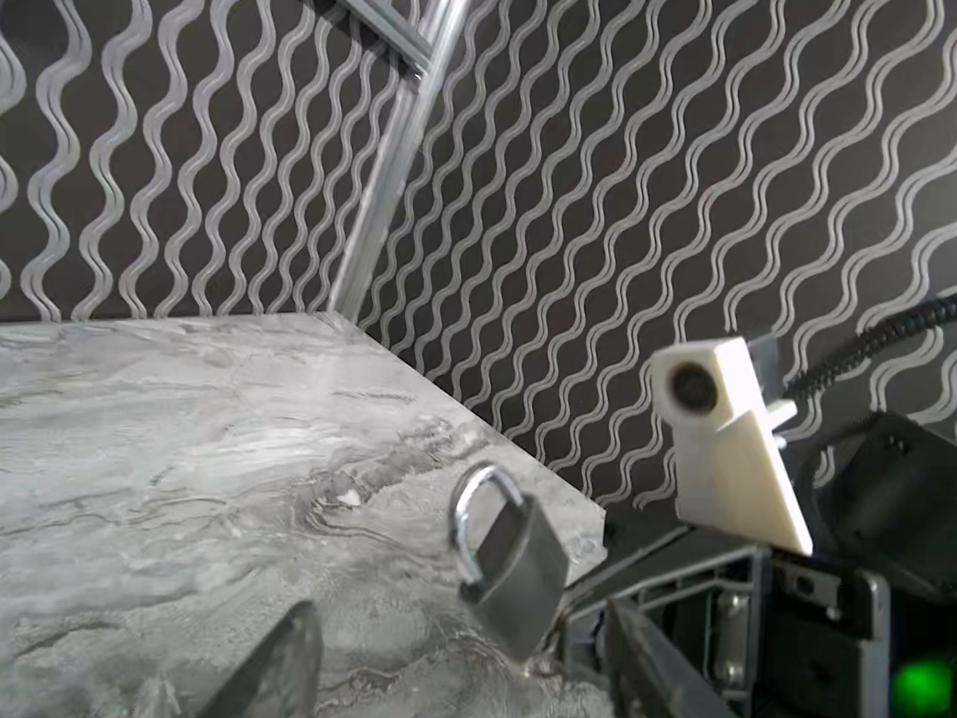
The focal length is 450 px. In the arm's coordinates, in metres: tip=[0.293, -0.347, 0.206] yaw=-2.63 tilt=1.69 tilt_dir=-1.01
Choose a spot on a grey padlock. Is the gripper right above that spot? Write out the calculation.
Grey padlock: at (512, 585)
Where the gripper would land: below the image
Error right in the image ≈ 0.015 m
Error up in the image ≈ 0.018 m
Image right, in the arm's axes = (cos(yaw), sin(yaw)) = (cos(-2.63), sin(-2.63)) = (-0.872, -0.490)
Image up, in the arm's axes = (-sin(yaw), cos(yaw)) = (0.490, -0.872)
Move = error right · image right + error up · image up = 0.015 · (-0.872, -0.490) + 0.018 · (0.490, -0.872) = (-0.004, -0.023) m
Goal = tip + move = (0.293, -0.347) + (-0.004, -0.023) = (0.289, -0.370) m
Length of the move = √((-0.004)² + (-0.023)²) = 0.023 m
Lined up (within 0.02 m)? 0.023 ≥ 0.02, so no
